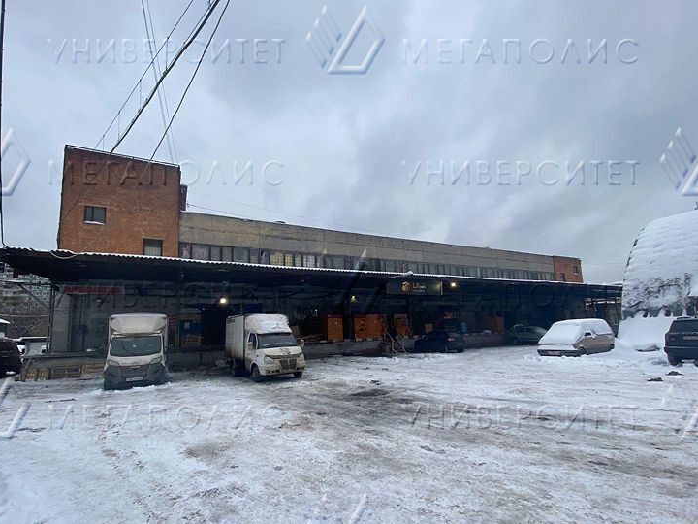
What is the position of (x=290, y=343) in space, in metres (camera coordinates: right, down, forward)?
(-2.36, 3.26, 15.66)

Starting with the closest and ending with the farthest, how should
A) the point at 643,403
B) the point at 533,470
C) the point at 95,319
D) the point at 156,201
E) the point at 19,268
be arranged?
the point at 533,470 < the point at 643,403 < the point at 19,268 < the point at 95,319 < the point at 156,201

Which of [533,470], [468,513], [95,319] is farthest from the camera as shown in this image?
[95,319]

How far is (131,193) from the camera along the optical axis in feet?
87.9

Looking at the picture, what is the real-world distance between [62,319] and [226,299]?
872 cm

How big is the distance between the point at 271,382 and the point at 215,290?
37.9 ft

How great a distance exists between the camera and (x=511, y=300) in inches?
1482

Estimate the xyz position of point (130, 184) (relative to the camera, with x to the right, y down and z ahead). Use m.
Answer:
(-15.20, -5.34, 27.00)

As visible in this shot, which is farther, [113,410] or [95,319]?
[95,319]

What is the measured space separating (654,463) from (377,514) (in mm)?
4029

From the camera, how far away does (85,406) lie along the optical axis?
427 inches

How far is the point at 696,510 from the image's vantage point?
4005 mm

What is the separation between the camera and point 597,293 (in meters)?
38.8

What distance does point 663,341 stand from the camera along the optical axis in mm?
18519

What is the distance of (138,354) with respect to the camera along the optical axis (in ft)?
47.1

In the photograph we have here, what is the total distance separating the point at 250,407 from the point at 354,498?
6.26 metres

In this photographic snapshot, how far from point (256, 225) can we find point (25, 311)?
68000 mm

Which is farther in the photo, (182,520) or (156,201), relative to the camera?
(156,201)

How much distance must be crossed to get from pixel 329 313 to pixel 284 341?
1248 centimetres

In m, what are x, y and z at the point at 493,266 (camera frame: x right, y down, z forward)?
(17.33, 0.56, 47.11)

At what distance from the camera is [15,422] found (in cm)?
888

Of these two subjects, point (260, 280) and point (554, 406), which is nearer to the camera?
point (554, 406)

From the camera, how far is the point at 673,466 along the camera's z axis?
17.2 feet
